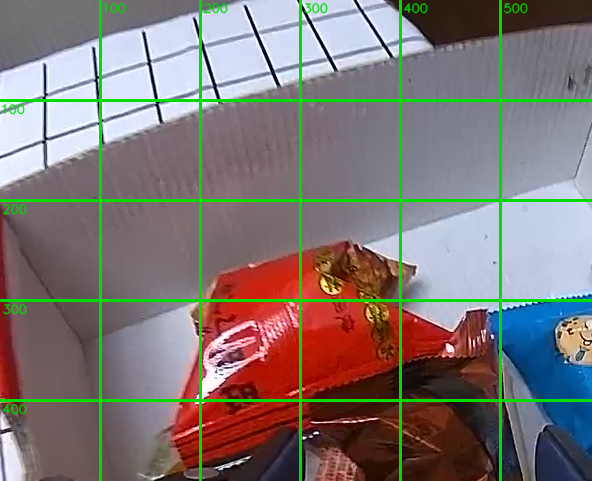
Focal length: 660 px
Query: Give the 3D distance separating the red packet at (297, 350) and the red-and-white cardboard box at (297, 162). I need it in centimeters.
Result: About 8.1 centimeters.
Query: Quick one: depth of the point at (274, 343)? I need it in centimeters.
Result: About 21.4 centimeters.
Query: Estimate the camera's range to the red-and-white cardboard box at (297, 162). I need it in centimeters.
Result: About 26.0 centimeters.
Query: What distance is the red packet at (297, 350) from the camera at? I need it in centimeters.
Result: About 21.3 centimeters.
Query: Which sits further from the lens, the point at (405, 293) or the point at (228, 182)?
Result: The point at (405, 293).
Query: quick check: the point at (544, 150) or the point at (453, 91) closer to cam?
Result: The point at (453, 91).
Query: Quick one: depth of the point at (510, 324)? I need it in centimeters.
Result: About 24.9 centimeters.
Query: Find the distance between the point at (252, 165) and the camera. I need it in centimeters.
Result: About 25.3 centimeters.
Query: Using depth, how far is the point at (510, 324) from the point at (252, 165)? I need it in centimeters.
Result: About 11.8 centimeters.
